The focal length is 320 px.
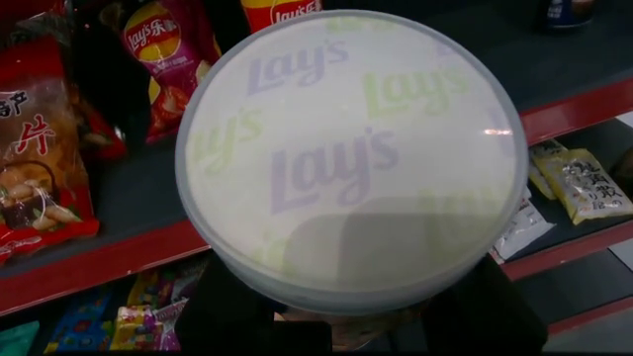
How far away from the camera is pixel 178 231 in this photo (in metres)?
0.34

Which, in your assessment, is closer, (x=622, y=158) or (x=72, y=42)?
(x=72, y=42)

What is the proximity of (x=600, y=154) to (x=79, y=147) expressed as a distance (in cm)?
107.3

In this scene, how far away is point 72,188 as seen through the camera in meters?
0.38

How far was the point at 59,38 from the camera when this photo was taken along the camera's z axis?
432mm

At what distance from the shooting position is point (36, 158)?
14.52 inches

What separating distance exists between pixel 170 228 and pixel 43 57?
0.30 meters

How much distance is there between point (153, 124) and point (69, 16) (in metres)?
0.19

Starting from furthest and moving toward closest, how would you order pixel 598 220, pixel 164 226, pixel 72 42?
1. pixel 598 220
2. pixel 72 42
3. pixel 164 226

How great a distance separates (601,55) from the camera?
14.98 inches

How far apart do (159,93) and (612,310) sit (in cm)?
131.1

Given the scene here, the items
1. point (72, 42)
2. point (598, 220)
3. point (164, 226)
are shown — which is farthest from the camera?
point (598, 220)

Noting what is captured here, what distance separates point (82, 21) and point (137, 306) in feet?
1.98

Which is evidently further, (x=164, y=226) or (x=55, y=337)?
(x=55, y=337)

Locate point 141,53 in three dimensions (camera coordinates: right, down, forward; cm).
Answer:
(-23.0, -17.3, 41.6)

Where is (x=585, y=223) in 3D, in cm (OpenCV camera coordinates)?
(57.6, 8.2, 68.1)

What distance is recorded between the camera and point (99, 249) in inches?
13.61

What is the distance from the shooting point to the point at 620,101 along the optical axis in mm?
350

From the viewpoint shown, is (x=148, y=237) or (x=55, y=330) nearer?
(x=148, y=237)

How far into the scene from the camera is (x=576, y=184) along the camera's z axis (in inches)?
28.46

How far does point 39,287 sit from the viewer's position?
352 millimetres

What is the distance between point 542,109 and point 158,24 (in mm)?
474

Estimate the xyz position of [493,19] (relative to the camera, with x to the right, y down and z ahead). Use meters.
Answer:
(0.281, -0.265, 0.504)
